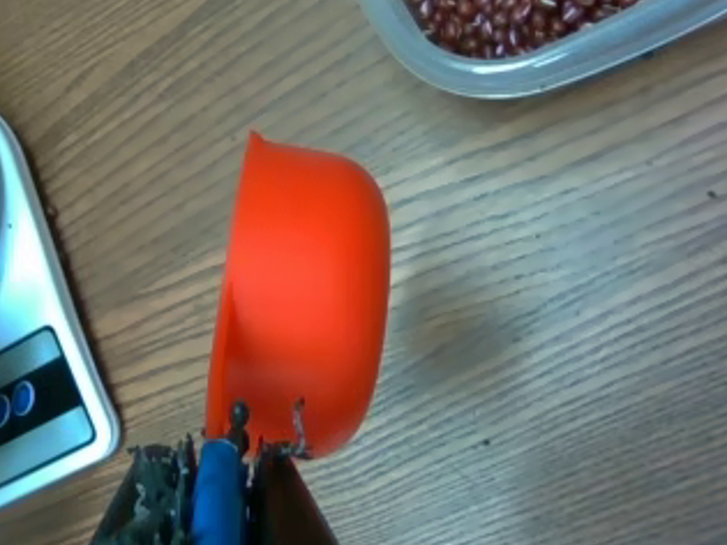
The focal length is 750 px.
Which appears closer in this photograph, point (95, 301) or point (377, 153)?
point (377, 153)

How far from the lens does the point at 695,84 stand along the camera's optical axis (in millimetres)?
292

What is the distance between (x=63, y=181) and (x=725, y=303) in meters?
0.286

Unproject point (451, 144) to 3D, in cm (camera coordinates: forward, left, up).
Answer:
(31.0, -3.4, 5.2)

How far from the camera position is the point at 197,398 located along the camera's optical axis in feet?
1.064

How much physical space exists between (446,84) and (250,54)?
0.127 meters

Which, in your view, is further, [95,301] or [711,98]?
[95,301]

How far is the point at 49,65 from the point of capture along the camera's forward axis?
0.363m

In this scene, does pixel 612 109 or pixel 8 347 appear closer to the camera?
pixel 612 109

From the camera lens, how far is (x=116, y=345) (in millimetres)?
336

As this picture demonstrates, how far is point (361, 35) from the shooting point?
0.325 meters

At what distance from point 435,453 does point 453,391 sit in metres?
0.025

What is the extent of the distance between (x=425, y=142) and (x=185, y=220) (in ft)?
0.368

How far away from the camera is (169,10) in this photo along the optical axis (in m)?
0.349

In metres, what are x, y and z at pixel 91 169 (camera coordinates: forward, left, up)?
(0.349, 0.133, 0.050)

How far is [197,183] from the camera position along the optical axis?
0.336 metres

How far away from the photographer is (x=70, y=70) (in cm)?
35.9
